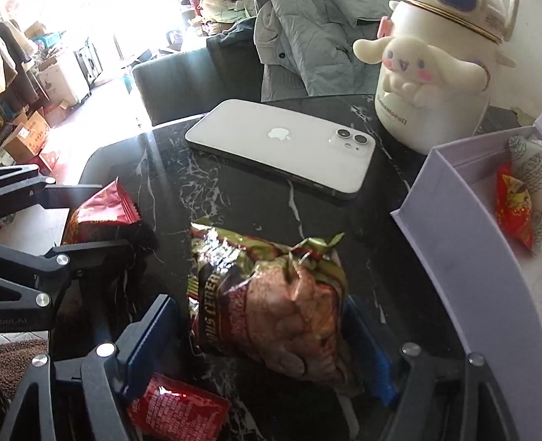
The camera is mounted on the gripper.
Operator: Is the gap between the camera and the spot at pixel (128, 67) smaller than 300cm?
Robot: Yes.
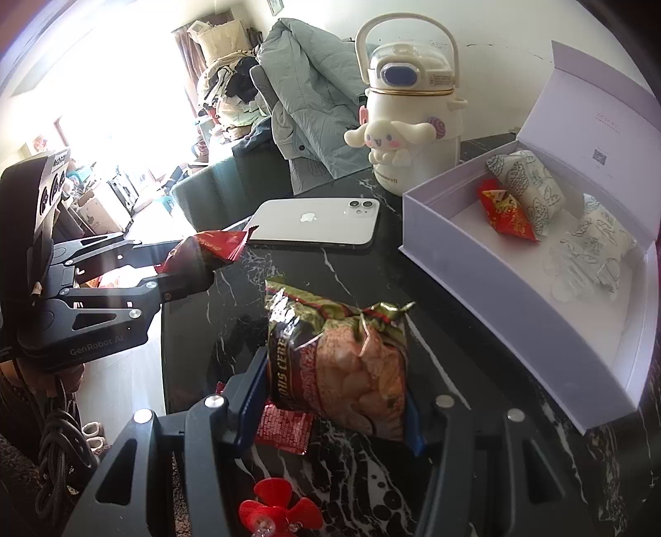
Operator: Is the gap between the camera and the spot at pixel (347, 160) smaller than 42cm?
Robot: No.
